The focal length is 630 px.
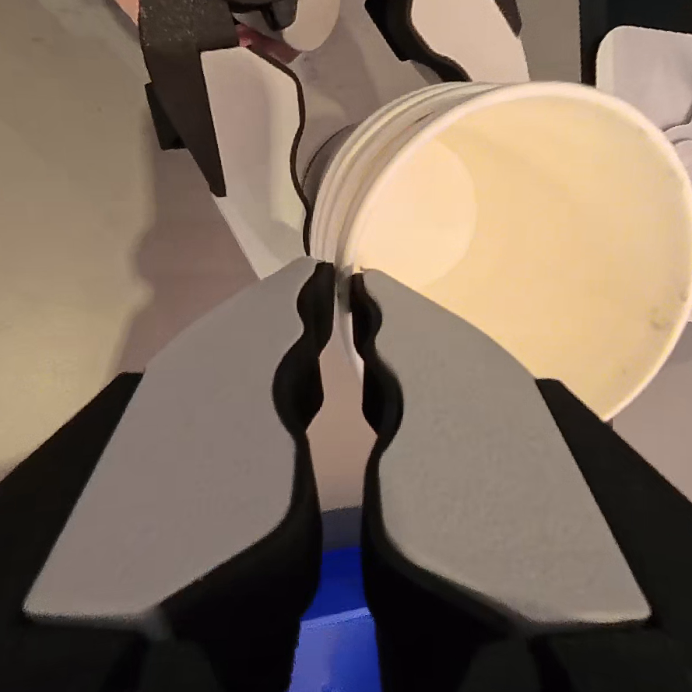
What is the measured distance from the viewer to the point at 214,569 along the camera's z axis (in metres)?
0.07

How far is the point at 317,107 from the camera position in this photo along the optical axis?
1.284 feet

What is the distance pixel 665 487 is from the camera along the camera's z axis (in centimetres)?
7.8

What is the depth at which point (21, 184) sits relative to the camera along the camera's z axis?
340 millimetres

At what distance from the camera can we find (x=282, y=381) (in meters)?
0.09

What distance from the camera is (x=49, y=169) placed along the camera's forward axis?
0.34 metres

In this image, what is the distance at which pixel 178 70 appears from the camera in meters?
0.17

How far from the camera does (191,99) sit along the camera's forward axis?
0.568ft

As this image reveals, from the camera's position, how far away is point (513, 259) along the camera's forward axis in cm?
18.9
